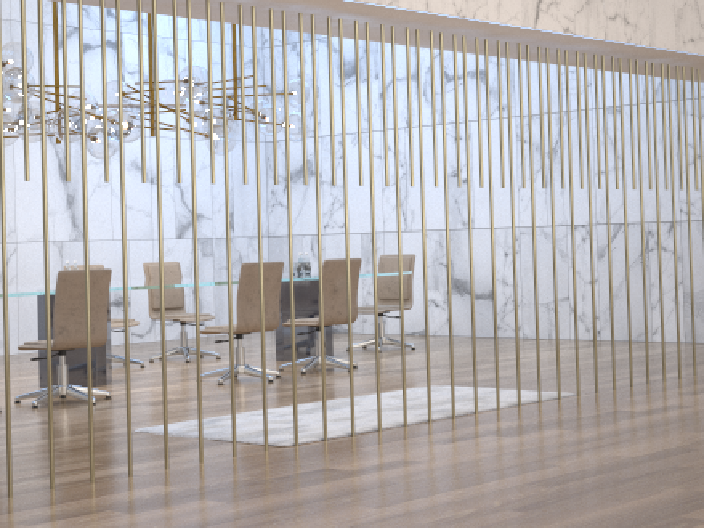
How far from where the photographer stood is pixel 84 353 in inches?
465

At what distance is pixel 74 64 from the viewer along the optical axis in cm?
1641

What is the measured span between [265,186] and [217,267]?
1372 mm

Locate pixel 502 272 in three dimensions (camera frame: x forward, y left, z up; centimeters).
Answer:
(1630, -171, -9)

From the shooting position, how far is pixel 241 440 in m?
8.22

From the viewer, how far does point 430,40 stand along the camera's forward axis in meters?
8.98

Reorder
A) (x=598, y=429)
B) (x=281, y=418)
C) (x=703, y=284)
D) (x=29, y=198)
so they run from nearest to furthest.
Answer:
(x=598, y=429), (x=281, y=418), (x=703, y=284), (x=29, y=198)

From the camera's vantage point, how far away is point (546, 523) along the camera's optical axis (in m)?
5.68

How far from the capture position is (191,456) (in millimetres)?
7710

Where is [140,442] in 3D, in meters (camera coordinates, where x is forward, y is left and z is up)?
(8.34, 1.24, -1.04)

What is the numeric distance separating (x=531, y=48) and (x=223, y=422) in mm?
3605

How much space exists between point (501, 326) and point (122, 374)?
5147 mm

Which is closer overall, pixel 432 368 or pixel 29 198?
pixel 432 368

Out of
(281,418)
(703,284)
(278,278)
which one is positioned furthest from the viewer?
(703,284)

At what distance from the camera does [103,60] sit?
7007 mm

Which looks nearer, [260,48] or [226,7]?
[226,7]

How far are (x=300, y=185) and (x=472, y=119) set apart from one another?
285 centimetres

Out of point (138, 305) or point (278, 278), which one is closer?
point (278, 278)

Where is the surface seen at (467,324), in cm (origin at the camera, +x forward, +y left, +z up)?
(1667, -134, -70)

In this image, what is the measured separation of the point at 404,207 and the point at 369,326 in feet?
5.15

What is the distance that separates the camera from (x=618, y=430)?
8314 millimetres

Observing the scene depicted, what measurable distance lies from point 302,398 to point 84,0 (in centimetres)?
384

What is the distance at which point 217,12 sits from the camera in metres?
8.24
